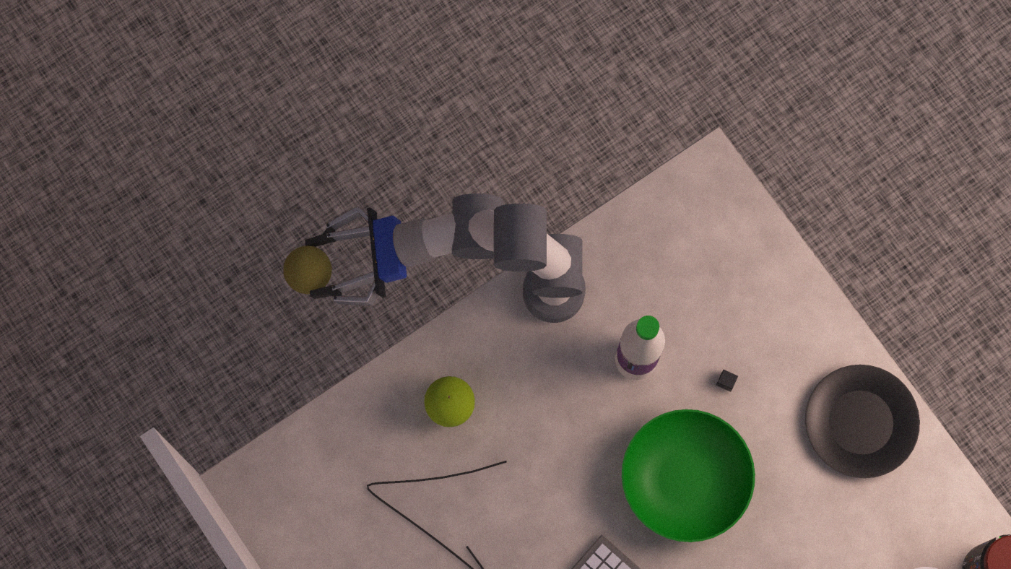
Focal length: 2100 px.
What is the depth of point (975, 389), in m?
3.858
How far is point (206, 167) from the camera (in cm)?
394.2
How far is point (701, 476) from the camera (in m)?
2.959
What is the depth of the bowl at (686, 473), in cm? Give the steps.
Physical size ≈ 18.5 cm
Edge pixels: (641, 428), (735, 522)
Size in the image = √((735 - 641)² + (522 - 428)²) = 133 px
Depth = focal length · physical size / size in the image = 2100 · 18.5 / 133 = 292.1 cm
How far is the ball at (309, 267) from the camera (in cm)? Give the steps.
Physical size ≈ 6.4 cm
Edge pixels: (285, 278), (328, 259)
Size in the image = √((328 - 285)² + (278 - 259)²) = 47 px
Depth = focal length · physical size / size in the image = 2100 · 6.4 / 47 = 286.0 cm
